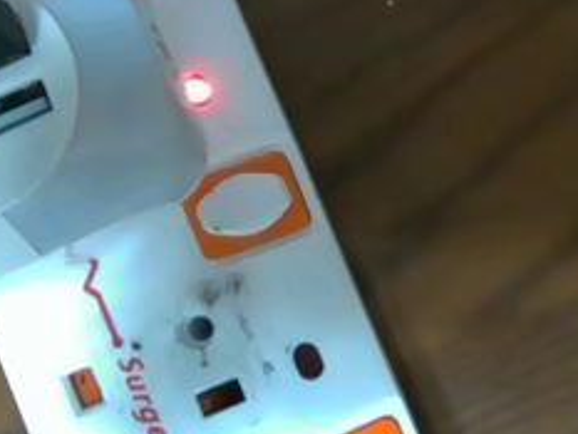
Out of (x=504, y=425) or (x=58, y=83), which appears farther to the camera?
(x=504, y=425)

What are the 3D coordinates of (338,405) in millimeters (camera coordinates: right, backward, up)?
(9, -143, -34)

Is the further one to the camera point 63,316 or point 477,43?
point 477,43

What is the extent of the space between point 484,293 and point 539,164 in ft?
0.10

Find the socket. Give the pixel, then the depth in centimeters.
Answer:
[229, 390], 14.1 centimeters

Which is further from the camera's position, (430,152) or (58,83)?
(430,152)

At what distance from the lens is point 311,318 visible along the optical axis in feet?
0.49

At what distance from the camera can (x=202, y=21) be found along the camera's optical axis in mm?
162

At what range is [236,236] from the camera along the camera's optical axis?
15.1 centimetres

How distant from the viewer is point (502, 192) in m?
0.17

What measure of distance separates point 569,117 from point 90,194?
0.11 meters

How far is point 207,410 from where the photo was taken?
0.460 ft

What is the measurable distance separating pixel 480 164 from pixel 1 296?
0.10 meters

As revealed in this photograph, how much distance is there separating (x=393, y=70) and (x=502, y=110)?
0.03 m

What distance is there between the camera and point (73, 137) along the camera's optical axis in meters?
0.11

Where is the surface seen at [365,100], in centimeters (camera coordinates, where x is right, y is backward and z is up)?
(1.7, -17.5, 2.5)

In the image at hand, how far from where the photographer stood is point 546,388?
16.2 cm

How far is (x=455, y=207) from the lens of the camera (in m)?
0.17

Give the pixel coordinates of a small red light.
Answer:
(199, 88)
